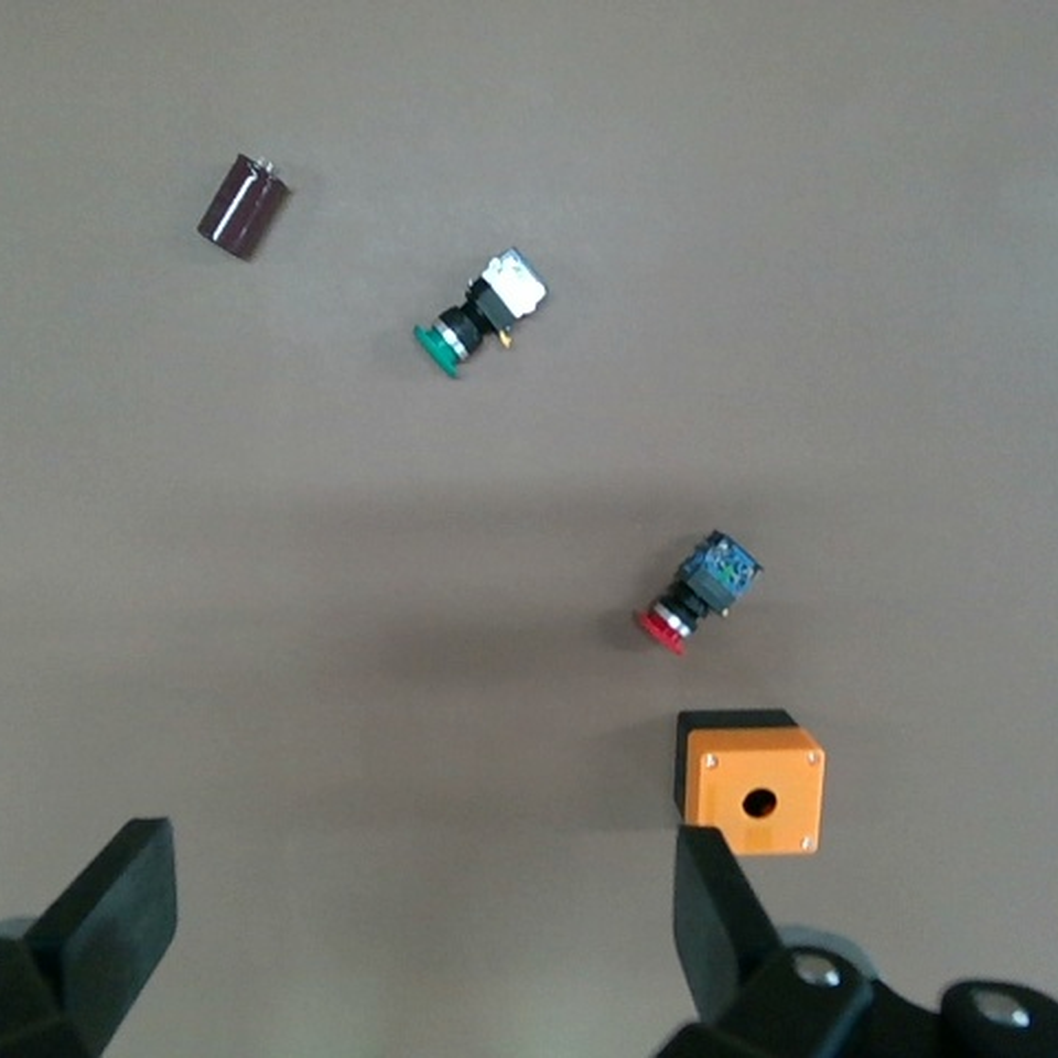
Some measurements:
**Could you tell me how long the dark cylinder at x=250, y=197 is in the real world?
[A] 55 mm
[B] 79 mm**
A

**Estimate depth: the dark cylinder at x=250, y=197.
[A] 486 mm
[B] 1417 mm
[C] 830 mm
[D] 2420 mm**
A

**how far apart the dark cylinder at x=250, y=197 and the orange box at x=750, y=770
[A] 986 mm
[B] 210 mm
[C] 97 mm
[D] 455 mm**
D

